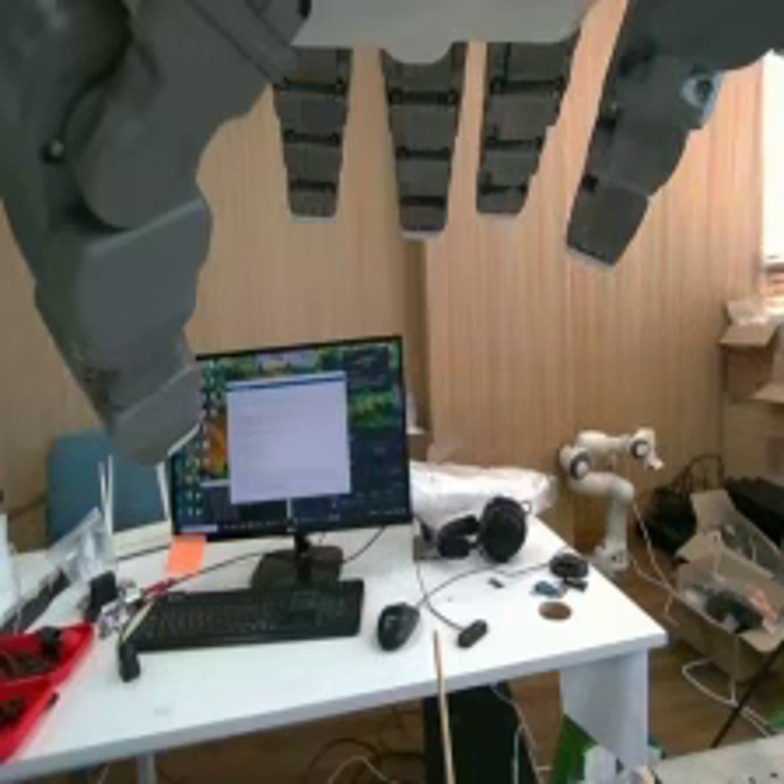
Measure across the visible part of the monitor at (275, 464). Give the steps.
Real size ~ 54.7 cm
Edges: (172, 473), (406, 453)
Size in pixels = sqrt((406 - 172)**2 + (473 - 453)**2) = 235 px
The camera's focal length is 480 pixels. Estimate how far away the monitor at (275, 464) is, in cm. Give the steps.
Distance = focal length * real size / size in pixels = 480 * 54.7 / 235 = 111.7 cm
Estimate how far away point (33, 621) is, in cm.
103.4
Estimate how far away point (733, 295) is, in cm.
290.7
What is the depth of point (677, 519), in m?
2.802
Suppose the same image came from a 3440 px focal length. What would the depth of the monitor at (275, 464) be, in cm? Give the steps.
Distance = focal length * real size / size in pixels = 3440 * 54.7 / 235 = 800.7 cm
